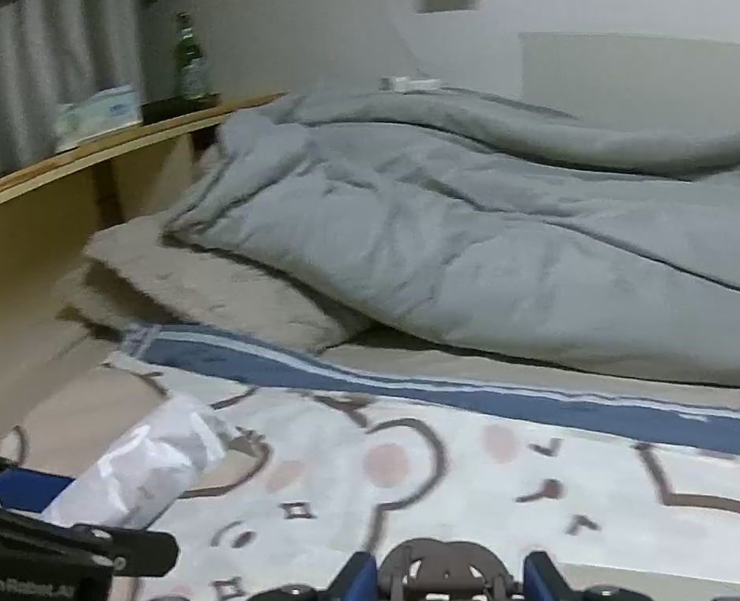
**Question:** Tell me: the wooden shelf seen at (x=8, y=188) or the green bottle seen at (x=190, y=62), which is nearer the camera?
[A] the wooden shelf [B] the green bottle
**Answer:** [A] the wooden shelf

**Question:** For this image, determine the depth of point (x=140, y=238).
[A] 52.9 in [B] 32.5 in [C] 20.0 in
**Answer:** [B] 32.5 in

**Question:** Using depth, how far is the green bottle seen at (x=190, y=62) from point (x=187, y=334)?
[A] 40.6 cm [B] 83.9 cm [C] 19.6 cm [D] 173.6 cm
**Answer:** [B] 83.9 cm

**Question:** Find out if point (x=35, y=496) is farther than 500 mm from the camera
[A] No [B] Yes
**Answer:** [A] No

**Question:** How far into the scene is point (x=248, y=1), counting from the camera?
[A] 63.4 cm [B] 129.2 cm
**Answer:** [B] 129.2 cm

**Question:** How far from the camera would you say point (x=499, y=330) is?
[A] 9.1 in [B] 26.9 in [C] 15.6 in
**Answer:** [B] 26.9 in

